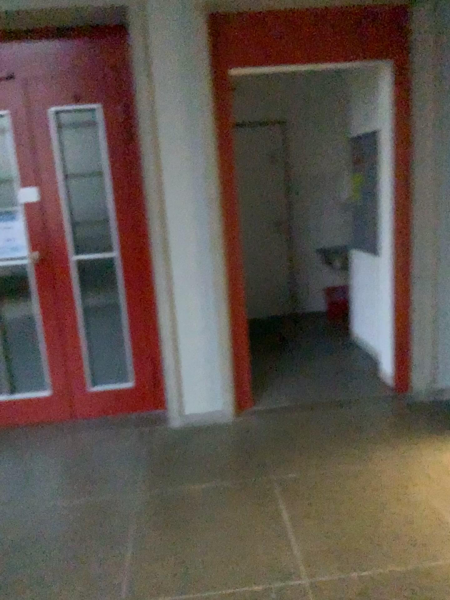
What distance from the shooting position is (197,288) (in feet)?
9.91

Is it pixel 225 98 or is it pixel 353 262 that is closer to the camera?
pixel 225 98

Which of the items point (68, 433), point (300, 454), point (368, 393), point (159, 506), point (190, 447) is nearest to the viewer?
point (159, 506)

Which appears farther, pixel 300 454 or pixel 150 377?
pixel 150 377

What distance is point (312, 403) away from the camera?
3.33m

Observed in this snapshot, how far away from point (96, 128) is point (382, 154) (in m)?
1.95

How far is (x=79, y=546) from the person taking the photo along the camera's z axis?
6.97 feet

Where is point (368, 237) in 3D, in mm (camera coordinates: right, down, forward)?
(1135, -447, 3990)

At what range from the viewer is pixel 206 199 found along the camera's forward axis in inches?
116

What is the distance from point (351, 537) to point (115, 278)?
78.4 inches

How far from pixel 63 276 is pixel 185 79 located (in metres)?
1.38

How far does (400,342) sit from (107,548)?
2.16m

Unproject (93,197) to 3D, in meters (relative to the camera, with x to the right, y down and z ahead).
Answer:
(-0.80, -0.59, 3.11)

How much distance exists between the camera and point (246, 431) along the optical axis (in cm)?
301

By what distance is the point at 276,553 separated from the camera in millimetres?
2000

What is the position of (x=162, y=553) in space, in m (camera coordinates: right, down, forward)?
(-0.25, 1.05, 2.05)

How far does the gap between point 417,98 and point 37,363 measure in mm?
2829

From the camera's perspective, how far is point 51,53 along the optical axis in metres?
2.90

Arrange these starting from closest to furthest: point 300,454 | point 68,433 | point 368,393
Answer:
point 300,454 < point 68,433 < point 368,393

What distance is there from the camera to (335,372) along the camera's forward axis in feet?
12.5

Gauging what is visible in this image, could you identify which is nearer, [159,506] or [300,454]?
[159,506]

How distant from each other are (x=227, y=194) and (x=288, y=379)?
1516 mm

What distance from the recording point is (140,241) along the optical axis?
10.3 feet
